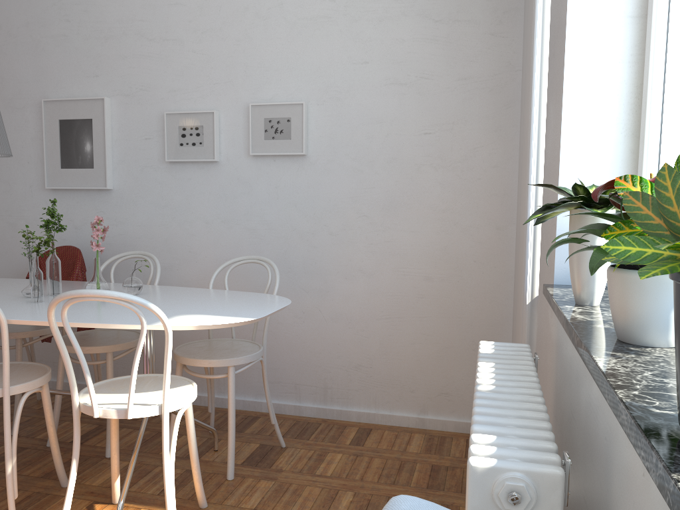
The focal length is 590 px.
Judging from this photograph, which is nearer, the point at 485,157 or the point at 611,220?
the point at 611,220

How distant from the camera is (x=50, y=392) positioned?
2.55 metres

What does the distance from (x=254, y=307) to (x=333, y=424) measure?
1145mm

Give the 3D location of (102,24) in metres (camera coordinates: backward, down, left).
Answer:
(-3.38, -1.38, 1.36)

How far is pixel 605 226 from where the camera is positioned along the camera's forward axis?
1.11 meters

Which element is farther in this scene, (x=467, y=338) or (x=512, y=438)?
(x=467, y=338)

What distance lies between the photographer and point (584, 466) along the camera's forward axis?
118 cm

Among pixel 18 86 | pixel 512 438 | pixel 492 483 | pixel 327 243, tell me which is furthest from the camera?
pixel 18 86

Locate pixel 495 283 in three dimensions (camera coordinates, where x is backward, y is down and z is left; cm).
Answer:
(-298, 9, -78)

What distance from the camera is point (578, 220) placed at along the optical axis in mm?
1434

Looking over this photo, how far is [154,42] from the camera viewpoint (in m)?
3.31

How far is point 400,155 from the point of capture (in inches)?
119

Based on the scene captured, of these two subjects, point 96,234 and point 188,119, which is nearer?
point 96,234

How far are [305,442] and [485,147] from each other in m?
1.72

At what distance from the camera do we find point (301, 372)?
10.8 feet

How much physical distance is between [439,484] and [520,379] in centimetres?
131

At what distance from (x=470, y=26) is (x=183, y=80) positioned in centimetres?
157

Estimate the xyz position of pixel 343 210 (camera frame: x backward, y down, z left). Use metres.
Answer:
(-3.14, -0.29, -0.02)

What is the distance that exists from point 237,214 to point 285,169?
14.8 inches

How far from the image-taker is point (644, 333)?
1027 millimetres

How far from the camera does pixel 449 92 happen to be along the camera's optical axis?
2.94 m

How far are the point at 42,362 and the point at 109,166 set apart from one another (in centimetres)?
133

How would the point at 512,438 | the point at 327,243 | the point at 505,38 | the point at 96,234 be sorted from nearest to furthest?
the point at 512,438 → the point at 96,234 → the point at 505,38 → the point at 327,243
